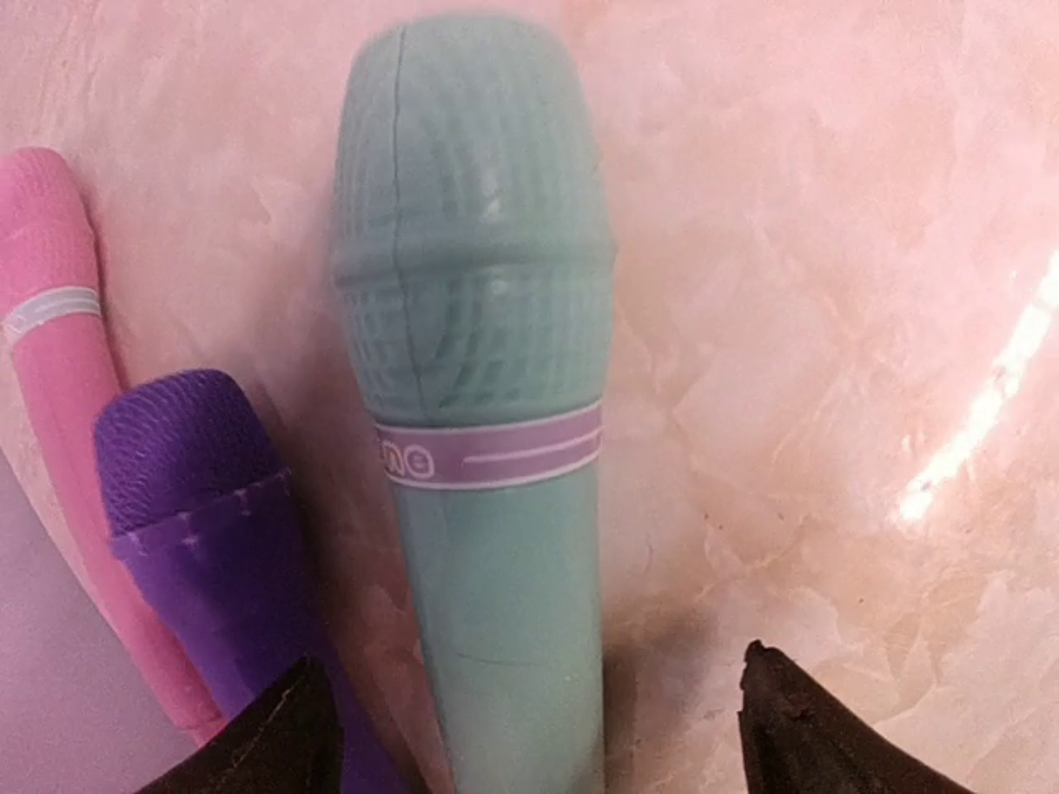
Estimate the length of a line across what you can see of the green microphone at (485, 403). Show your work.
Real size ≈ 3.8 cm
Opposite edges: (366, 403), (601, 403)
Apparent size = 601 - 366 = 235 px
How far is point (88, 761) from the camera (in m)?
0.169
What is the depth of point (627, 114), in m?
0.103
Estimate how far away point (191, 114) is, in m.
0.143
